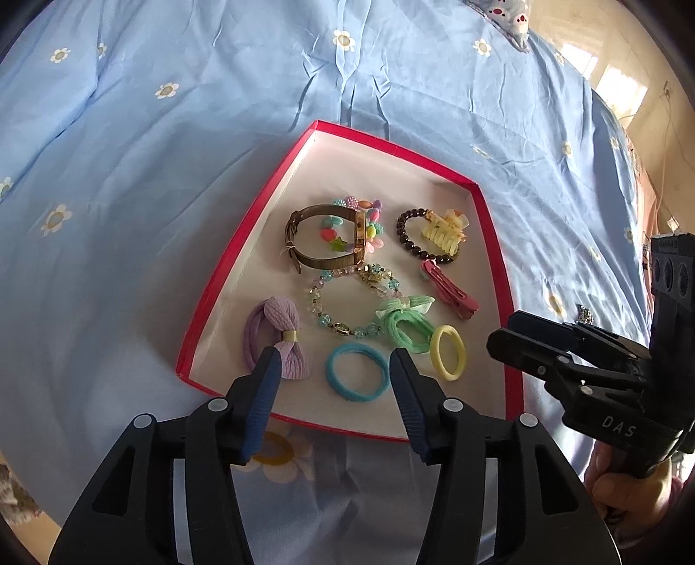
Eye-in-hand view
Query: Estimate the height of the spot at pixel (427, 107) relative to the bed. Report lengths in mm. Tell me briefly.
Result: Its height is 18mm.
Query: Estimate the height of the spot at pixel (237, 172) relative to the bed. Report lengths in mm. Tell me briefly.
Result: Its height is 18mm.
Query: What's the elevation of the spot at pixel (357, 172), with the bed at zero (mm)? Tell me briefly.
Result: Its height is 0mm.
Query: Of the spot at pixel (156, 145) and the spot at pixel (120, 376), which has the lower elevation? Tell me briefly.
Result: The spot at pixel (156, 145) is lower.
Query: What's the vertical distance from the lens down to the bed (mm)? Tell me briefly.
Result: It's 164mm up.
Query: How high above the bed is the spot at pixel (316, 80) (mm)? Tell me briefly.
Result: It's 23mm up.
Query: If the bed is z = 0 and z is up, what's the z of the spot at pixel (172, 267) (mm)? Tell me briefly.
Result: Its height is 24mm.
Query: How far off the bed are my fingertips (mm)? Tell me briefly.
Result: I'd estimate 36mm.
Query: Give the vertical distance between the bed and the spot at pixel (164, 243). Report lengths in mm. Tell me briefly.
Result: Its height is 24mm.
